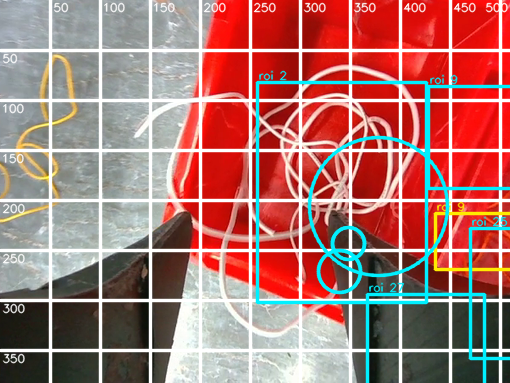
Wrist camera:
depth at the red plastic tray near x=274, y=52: 19.7 centimetres
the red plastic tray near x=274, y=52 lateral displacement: 1.0 centimetres right
